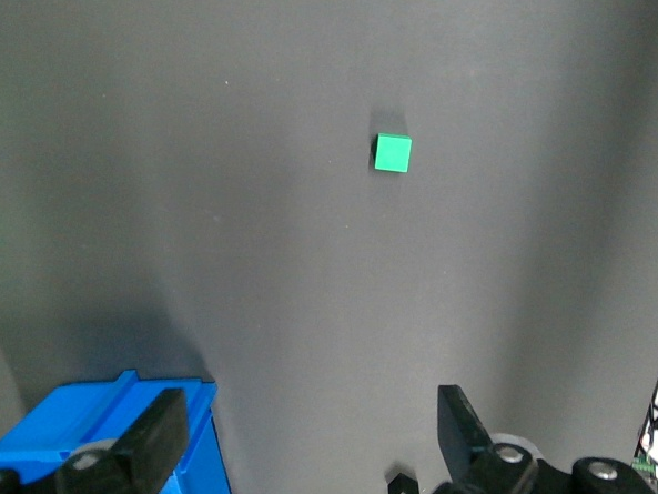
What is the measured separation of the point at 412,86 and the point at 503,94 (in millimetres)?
98

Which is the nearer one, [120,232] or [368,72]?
[368,72]

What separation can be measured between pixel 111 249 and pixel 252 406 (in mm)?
298

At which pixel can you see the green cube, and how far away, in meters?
(393,153), 0.459 meters

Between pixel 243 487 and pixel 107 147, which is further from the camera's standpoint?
pixel 243 487

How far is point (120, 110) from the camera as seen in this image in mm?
502

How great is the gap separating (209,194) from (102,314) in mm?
243

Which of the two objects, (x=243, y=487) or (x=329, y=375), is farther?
(x=243, y=487)

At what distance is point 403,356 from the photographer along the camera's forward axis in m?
0.584

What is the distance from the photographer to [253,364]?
61.0 cm

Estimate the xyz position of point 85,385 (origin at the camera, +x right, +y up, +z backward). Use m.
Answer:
(-0.357, -0.204, -0.634)

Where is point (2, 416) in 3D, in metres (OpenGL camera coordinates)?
(-0.515, -0.268, -0.685)

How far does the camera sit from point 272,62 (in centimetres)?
46.9

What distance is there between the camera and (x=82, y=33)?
0.476 m

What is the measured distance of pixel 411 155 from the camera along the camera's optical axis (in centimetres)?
49.0

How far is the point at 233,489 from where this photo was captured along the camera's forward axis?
70.0cm

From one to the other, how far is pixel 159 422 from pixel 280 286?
433 millimetres

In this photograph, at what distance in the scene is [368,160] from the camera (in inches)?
19.53
